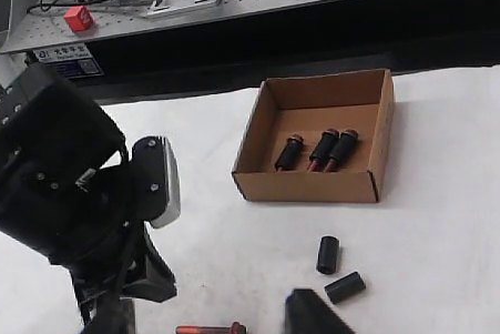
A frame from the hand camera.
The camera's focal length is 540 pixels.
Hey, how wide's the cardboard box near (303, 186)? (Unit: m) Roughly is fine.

~0.16 meters.

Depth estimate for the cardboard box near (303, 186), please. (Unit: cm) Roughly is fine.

~56 centimeters.

